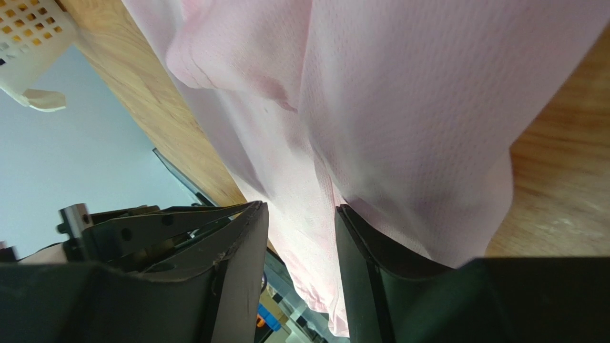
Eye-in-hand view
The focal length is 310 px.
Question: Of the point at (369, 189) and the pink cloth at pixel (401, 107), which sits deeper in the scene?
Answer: point at (369, 189)

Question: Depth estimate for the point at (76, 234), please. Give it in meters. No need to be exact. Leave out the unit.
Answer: 0.17

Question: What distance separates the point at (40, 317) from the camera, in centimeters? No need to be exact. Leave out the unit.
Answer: 3

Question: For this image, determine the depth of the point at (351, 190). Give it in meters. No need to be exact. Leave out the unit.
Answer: 0.14

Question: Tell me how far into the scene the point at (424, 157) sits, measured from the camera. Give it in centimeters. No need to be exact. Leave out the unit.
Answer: 9

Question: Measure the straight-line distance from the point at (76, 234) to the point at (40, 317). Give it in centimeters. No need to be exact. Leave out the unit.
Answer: 17

